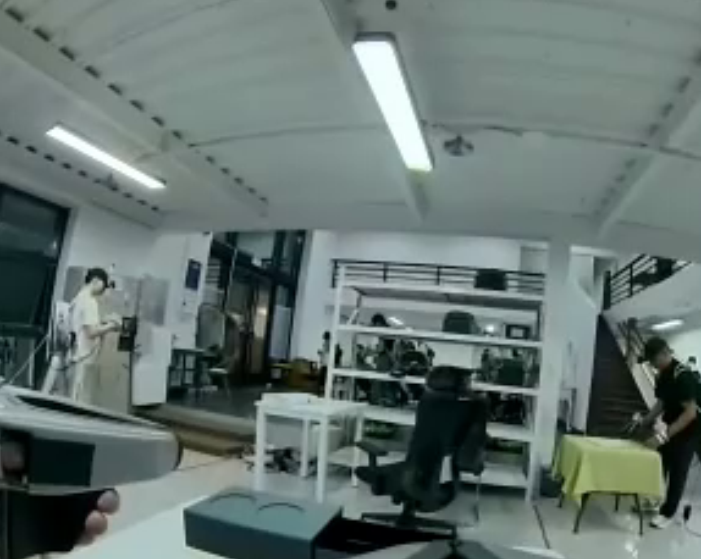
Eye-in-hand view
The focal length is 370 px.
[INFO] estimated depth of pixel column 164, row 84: 8.9 feet
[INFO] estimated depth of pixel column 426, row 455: 5.9 feet
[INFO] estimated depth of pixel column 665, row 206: 8.8 feet
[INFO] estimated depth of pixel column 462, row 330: 10.5 feet
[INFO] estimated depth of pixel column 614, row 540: 5.5 feet
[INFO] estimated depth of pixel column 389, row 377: 10.5 feet
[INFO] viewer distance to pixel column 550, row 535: 6.2 feet
